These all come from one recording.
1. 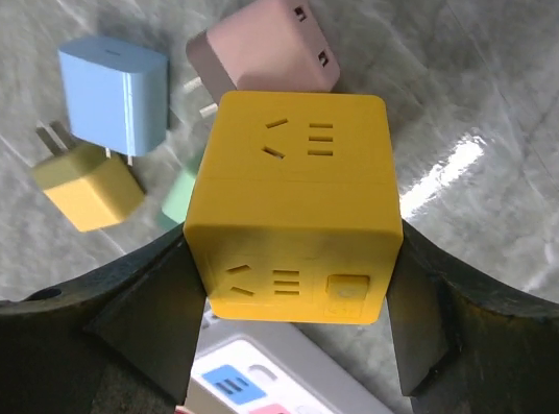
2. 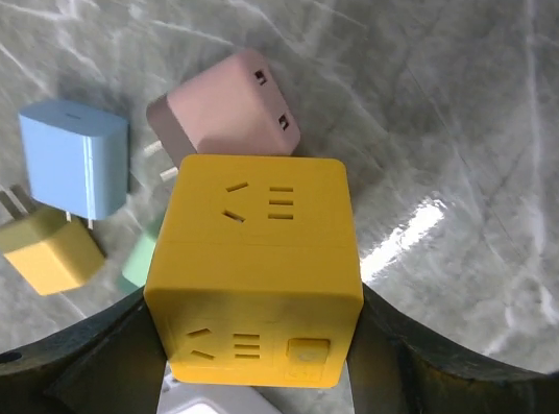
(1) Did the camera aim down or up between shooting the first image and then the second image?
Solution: up
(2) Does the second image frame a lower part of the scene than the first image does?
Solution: no
